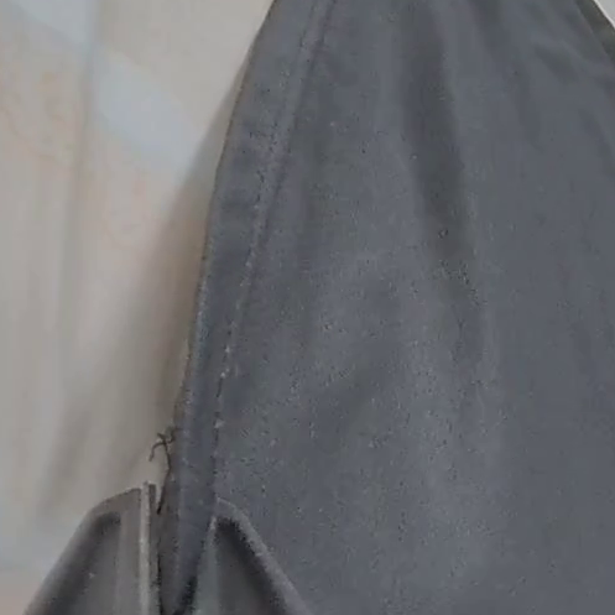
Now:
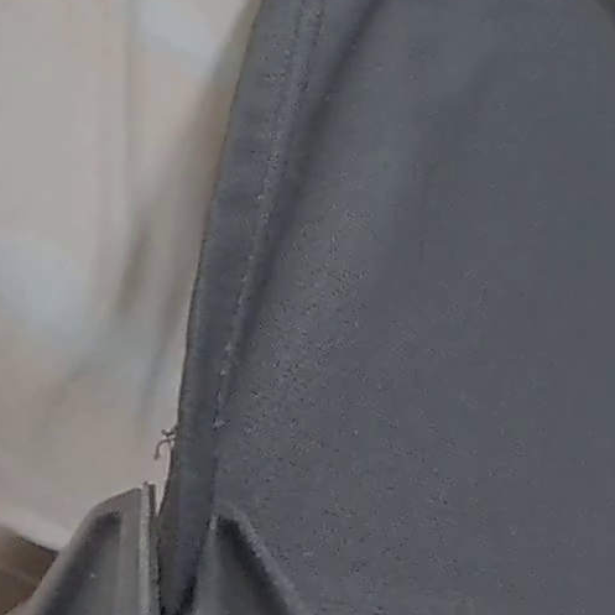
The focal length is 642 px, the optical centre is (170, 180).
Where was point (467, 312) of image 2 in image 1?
[471, 462]
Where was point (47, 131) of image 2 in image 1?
out of view
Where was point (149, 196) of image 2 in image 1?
[93, 350]
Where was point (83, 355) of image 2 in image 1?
out of view
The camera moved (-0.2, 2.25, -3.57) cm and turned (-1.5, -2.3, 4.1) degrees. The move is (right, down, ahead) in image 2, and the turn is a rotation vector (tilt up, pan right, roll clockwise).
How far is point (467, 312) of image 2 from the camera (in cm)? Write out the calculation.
Match in image 1: (471, 462)
Lens distortion: too large to triangulate
Estimated depth ≈ 18.0 cm
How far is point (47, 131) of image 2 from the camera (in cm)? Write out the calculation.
Match in image 1: out of view, so can't triangulate
Estimated depth ≈ 13.2 cm
